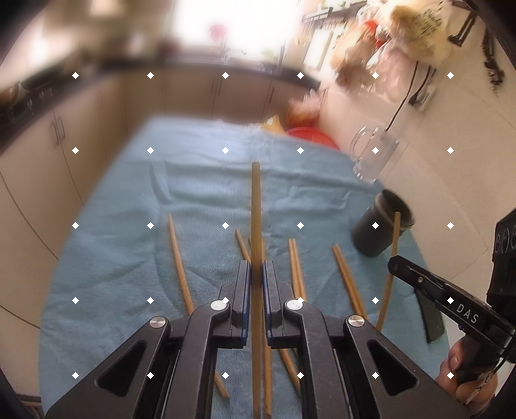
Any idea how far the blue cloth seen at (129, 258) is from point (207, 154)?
26.1 cm.
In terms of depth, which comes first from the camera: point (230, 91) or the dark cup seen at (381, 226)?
The dark cup seen at (381, 226).
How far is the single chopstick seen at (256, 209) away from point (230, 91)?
135.8 cm.
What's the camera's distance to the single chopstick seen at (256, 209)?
15.3 cm.
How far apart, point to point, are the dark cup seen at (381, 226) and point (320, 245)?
10.5 cm.
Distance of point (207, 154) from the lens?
38.8 cm.
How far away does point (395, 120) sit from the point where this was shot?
56.4 cm.
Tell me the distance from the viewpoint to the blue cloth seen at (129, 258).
20.7 cm.
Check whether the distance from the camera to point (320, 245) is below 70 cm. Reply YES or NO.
YES.
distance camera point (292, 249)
28.0 cm.
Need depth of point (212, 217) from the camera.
28.5 cm.
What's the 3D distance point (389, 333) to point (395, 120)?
73.0 cm.
